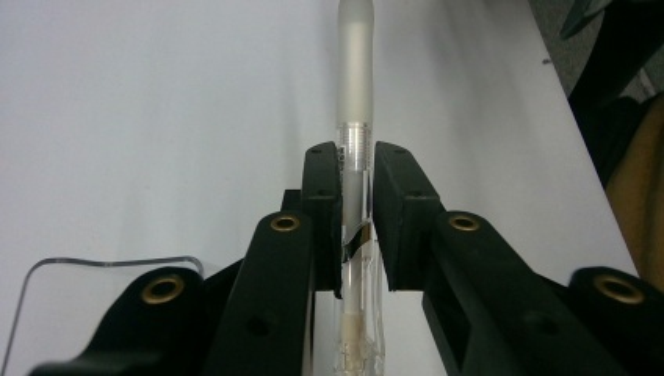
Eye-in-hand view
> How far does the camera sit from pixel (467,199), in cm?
21.6cm
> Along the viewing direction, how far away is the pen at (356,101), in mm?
103mm
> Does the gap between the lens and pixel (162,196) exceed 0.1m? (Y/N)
Y
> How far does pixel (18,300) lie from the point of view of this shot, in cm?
23.0cm
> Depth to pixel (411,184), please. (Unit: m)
0.085m
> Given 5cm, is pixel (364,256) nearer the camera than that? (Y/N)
N
